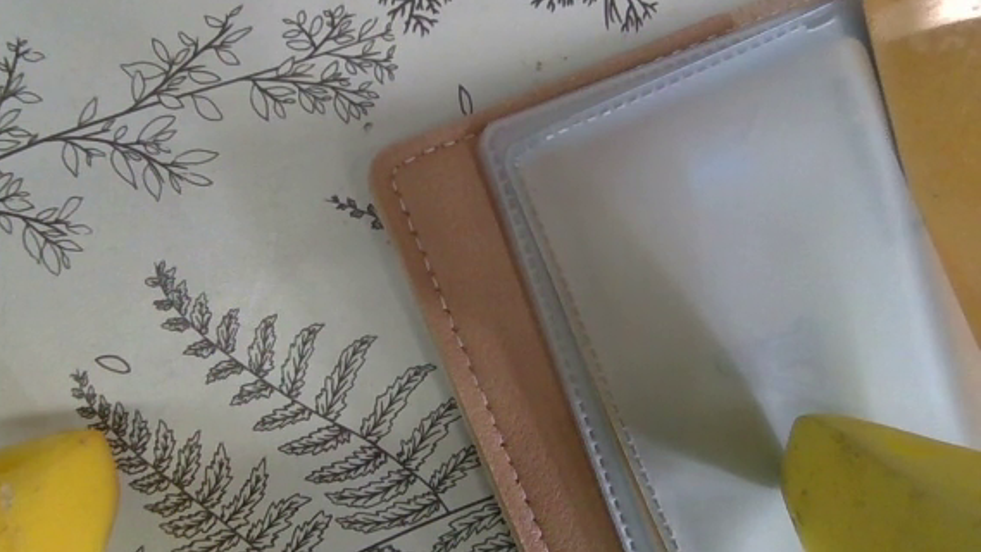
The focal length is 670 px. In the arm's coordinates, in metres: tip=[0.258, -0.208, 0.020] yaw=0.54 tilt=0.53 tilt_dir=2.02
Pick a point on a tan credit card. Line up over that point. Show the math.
Tan credit card: at (924, 7)
Spot straight below the gripper: (445, 444)
Offset right in the image ≈ 0.074 m
Offset up in the image ≈ 0.064 m
Image right, in the arm's axes = (cos(yaw), sin(yaw)) = (cos(0.54), sin(0.54)) = (0.858, 0.514)
Image up, in the arm's axes = (-sin(yaw), cos(yaw)) = (-0.514, 0.858)
Move = offset right · image right + offset up · image up = 0.074 · (0.858, 0.514) + 0.064 · (-0.514, 0.858) = (0.031, 0.093) m
New position = tip + move = (0.258, -0.208) + (0.031, 0.093) = (0.289, -0.115) m
Length of the move = √(0.031² + 0.093²) = 0.098 m
Already lined up (within 0.02 m)? 0.098 ≥ 0.02, so no
